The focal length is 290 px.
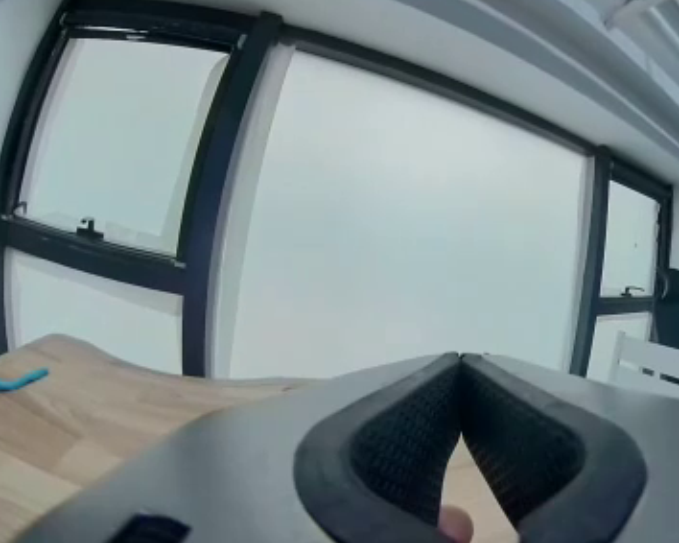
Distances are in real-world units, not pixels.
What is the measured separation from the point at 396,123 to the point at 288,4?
0.557 metres

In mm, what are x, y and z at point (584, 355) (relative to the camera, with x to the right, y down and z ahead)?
(1143, 485, 1084)

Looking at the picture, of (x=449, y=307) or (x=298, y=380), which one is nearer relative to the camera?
(x=298, y=380)

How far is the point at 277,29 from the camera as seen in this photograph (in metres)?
0.822

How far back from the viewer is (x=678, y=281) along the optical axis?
2.248 ft

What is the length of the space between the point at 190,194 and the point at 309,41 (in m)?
0.646

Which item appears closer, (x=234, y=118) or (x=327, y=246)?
(x=234, y=118)

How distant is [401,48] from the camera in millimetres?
820

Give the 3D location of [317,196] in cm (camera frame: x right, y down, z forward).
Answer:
(-8.3, -25.3, 100.8)

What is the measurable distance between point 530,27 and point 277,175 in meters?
1.050

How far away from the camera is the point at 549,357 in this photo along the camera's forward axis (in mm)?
1188

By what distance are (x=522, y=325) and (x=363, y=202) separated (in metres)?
0.901

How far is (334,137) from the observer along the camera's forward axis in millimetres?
979

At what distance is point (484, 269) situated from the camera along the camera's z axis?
1088 mm

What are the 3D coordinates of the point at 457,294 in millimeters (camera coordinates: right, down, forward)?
(456, 103, 1092)

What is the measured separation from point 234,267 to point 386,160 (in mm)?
641

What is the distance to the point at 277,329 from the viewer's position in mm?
1068

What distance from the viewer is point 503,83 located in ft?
2.662

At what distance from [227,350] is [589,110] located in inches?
65.16

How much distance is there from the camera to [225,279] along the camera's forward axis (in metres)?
1.026
